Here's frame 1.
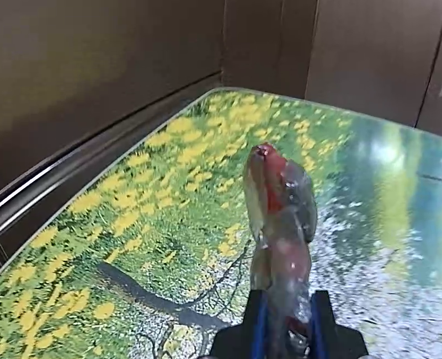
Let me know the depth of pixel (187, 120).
45.1cm
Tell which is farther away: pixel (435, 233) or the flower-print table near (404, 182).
the flower-print table near (404, 182)
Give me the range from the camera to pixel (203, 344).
19.5cm
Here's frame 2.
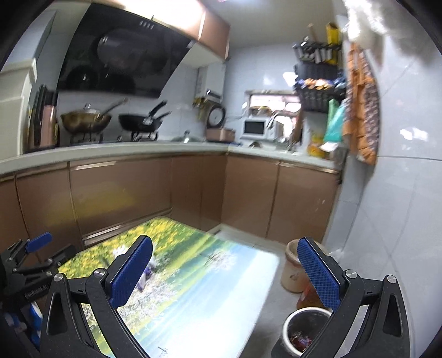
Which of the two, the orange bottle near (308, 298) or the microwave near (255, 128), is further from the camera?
the microwave
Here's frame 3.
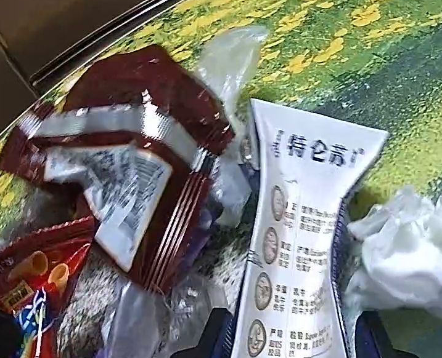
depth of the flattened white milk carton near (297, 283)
10.3cm
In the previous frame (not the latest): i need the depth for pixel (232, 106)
186.9cm
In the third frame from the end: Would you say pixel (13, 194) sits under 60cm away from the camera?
yes
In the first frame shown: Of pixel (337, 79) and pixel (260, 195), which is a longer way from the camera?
pixel (337, 79)
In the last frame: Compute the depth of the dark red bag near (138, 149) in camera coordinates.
14.2cm
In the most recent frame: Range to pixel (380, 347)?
8.3cm
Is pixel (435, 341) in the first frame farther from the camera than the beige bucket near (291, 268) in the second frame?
no
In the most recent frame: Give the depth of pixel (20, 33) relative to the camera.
41.2cm
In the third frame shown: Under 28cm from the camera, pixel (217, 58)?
yes
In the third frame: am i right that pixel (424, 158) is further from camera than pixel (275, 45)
no
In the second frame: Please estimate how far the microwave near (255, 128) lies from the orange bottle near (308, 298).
164.4cm
